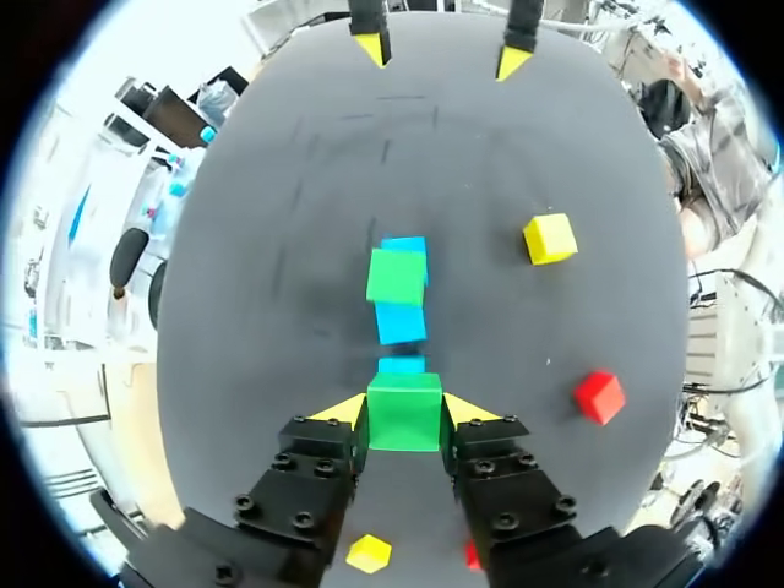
- Measure the width of the green cube seen at column 396, row 278 from the image.
[1] 0.8 in [2] 1.2 in
- 2
- I need the actual distance from the yellow cube seen at column 548, row 233 to the blue cube seen at column 401, row 321, not the on-screen one.
[1] 3.1 in [2] 4.9 in
- 2
- Distance between the red cube seen at column 600, row 397 and the green cube seen at column 396, row 278 please
[1] 7.0 in [2] 3.9 in
- 1
